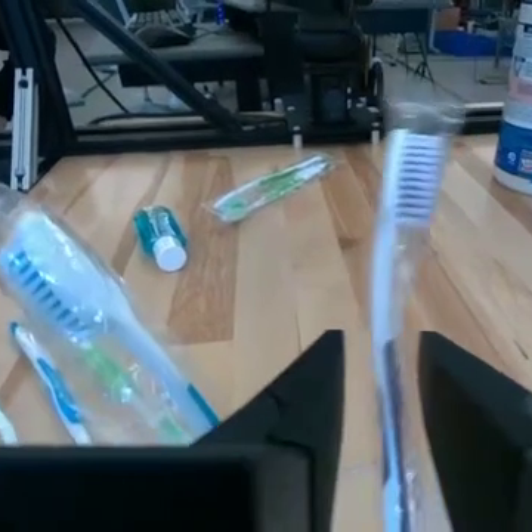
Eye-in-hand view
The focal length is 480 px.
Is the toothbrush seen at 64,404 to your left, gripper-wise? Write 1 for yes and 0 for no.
1
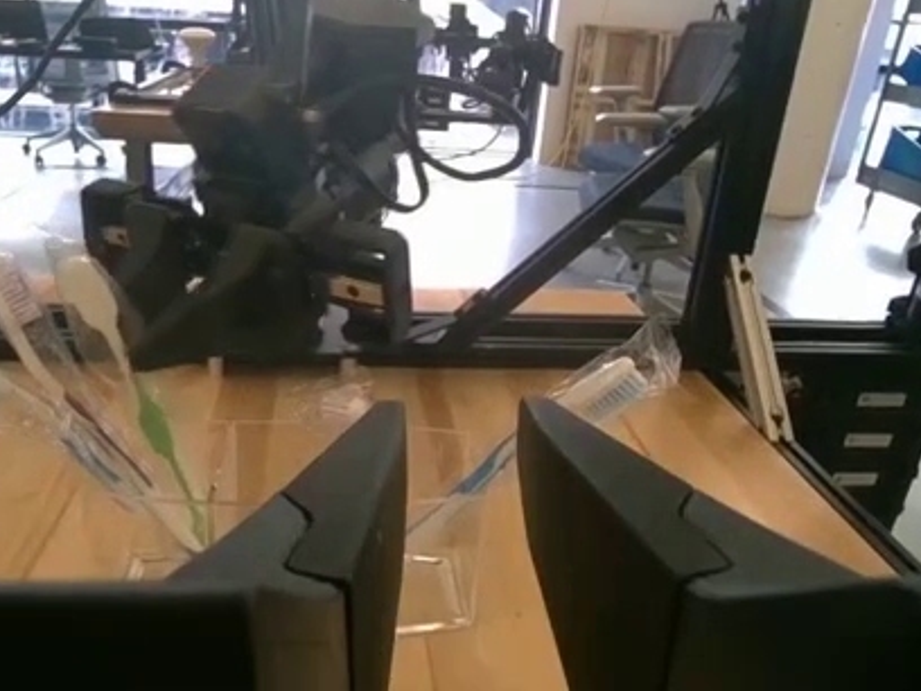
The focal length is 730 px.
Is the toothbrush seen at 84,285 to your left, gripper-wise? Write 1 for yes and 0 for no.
1
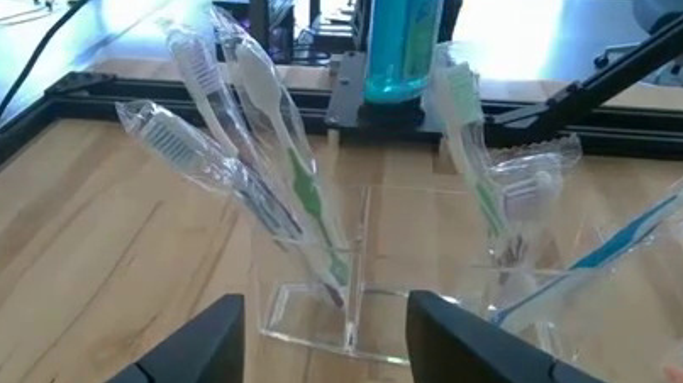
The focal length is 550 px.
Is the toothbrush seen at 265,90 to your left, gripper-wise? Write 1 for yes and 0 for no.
1
